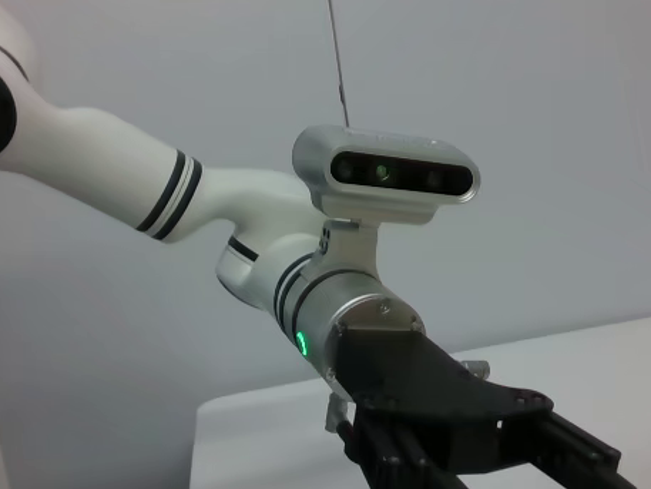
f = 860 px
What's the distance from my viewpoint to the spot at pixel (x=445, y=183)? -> 0.471 metres.
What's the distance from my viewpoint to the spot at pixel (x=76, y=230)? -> 0.862 metres.
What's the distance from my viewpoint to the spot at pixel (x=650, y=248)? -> 0.912 metres.
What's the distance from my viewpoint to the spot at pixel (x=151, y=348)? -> 0.882 metres.
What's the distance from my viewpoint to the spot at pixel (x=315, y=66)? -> 0.864 metres.
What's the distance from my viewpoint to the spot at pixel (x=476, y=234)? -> 0.897 metres.
